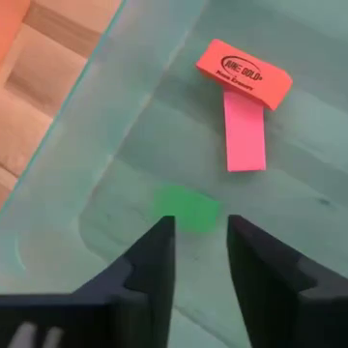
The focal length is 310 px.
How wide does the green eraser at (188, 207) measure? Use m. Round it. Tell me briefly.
To fit around the green eraser at (188, 207), the fingers should spread 0.02 metres.

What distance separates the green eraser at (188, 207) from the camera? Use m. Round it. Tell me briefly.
The green eraser at (188, 207) appears at a camera distance of 0.19 metres.

